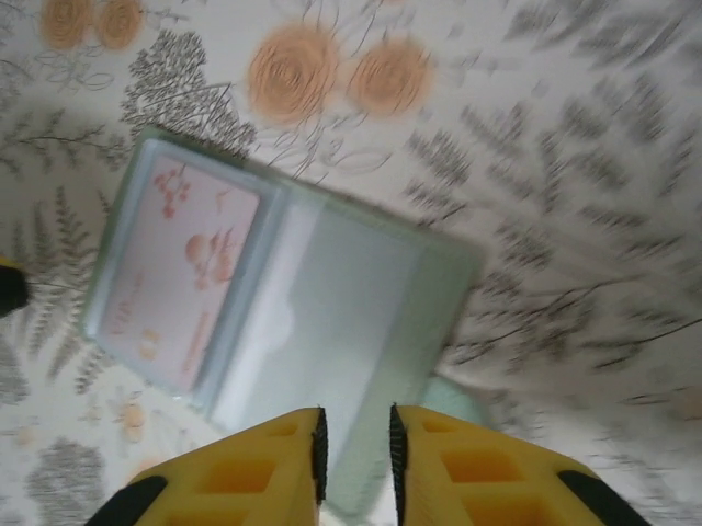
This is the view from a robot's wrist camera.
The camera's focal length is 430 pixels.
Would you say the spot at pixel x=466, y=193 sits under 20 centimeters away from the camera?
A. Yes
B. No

A

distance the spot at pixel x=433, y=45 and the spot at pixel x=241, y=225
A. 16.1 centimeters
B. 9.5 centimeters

B

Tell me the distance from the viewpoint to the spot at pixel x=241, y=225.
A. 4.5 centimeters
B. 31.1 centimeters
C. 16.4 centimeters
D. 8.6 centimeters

C

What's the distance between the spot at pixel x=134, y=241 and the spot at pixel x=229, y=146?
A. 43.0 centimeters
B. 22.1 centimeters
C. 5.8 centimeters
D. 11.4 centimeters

C

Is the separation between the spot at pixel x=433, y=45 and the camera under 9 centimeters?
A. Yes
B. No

B

